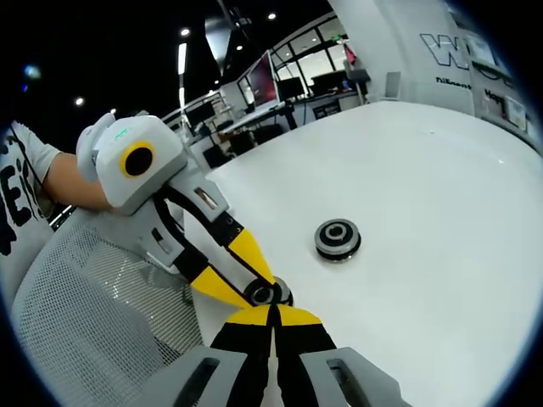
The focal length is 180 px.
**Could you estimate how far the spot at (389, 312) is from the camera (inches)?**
approx. 3.9 in

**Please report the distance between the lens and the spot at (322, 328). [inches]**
approx. 2.9 in

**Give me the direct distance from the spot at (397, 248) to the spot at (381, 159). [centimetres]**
approx. 18.4 cm

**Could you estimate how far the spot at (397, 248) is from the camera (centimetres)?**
approx. 13.5 cm

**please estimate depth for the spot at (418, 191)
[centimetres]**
approx. 17.1 cm

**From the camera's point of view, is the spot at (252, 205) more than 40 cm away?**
no

